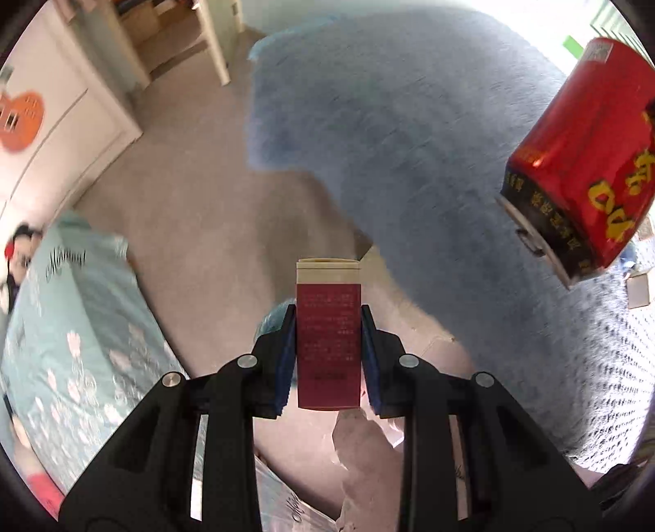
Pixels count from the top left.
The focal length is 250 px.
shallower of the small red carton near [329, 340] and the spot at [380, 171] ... The small red carton near [329, 340]
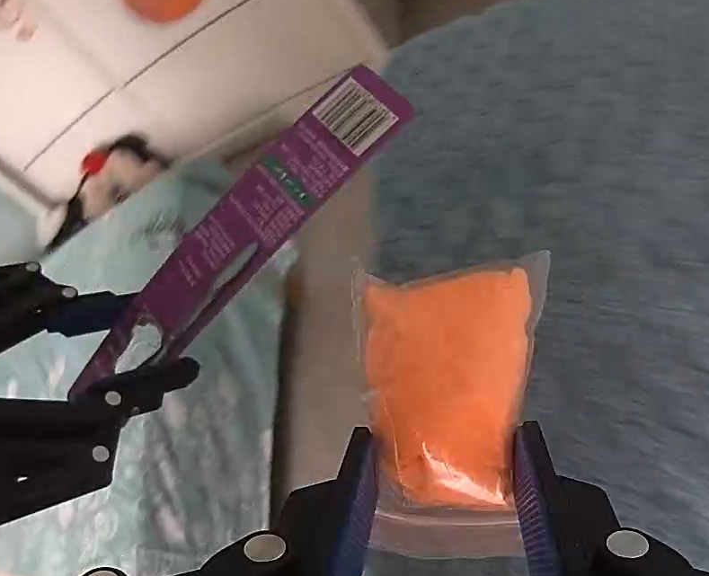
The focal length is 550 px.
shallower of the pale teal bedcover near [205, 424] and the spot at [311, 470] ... The pale teal bedcover near [205, 424]
